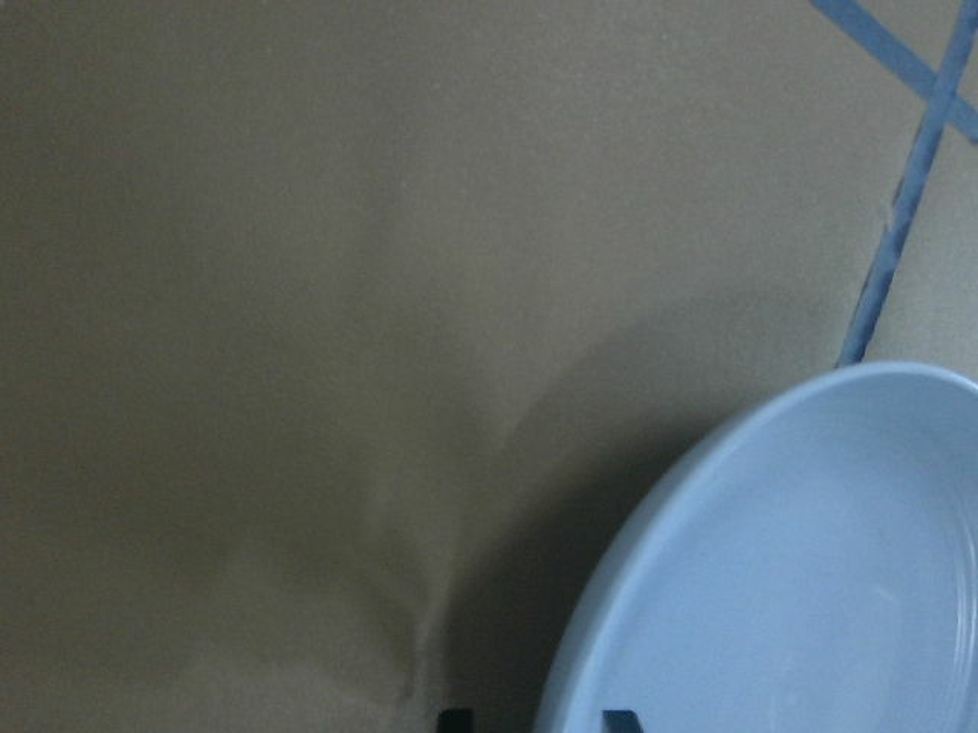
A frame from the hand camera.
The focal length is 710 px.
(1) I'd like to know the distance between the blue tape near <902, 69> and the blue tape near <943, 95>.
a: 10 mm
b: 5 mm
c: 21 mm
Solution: c
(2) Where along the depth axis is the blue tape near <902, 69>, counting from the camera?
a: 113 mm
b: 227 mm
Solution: b
